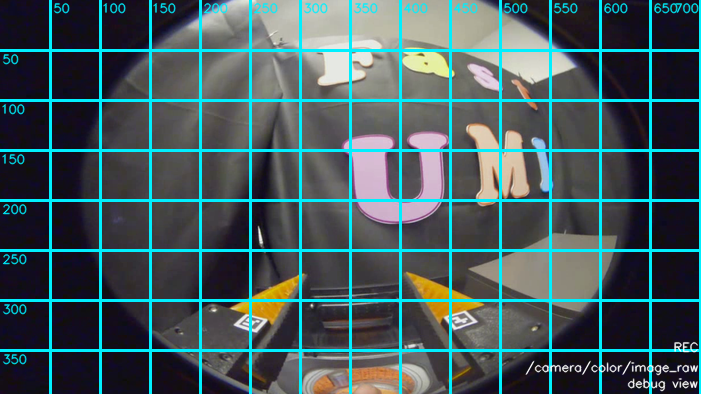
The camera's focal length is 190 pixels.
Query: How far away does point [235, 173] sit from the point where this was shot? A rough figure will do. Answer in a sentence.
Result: Point [235, 173] sits 31 cm from the camera.
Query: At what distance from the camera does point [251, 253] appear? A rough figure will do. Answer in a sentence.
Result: Point [251, 253] has a depth from the camera of 39 cm.
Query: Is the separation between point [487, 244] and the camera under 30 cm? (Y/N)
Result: N
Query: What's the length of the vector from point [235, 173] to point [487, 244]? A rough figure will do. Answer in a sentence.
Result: As the crow flies, point [235, 173] to point [487, 244] is 74 cm.
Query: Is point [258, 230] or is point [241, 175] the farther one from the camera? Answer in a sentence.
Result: Given point [258, 230] and point [241, 175], the farther one from the lens is point [258, 230].
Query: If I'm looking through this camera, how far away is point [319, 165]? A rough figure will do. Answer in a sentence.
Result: Point [319, 165] is at a depth of 53 cm.
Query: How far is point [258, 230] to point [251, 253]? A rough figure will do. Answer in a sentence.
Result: The distance from point [258, 230] to point [251, 253] is 8 cm.
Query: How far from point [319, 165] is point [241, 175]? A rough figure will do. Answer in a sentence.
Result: A string stretched from point [241, 175] to point [319, 165] would measure 25 cm.
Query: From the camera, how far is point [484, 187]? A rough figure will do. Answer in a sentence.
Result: The distance from the camera to point [484, 187] is 46 cm.
